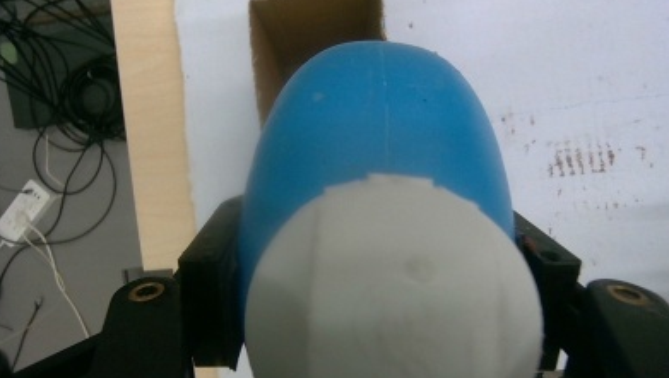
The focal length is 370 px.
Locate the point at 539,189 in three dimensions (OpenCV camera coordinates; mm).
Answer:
(232, 0, 425)

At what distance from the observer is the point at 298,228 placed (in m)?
0.062

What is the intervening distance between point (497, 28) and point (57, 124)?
1226mm

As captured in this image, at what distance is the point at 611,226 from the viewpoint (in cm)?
42.2

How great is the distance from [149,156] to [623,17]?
571mm

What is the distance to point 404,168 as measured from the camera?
65 mm

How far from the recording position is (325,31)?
34.9 centimetres

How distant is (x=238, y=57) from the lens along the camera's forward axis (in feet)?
1.451

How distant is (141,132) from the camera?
46.0 centimetres

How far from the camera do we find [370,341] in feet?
0.168

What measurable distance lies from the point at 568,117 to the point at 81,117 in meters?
1.214

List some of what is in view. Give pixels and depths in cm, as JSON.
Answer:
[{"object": "white cap", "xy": [394, 289], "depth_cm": 5.4}]

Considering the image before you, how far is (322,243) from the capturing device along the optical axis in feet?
0.191

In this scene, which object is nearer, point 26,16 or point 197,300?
point 197,300

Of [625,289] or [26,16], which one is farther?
[26,16]

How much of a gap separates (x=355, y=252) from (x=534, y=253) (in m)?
0.044

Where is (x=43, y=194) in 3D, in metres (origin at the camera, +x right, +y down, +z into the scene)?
(-0.923, 0.016, 1.141)

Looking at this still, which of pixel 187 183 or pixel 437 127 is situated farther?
pixel 187 183
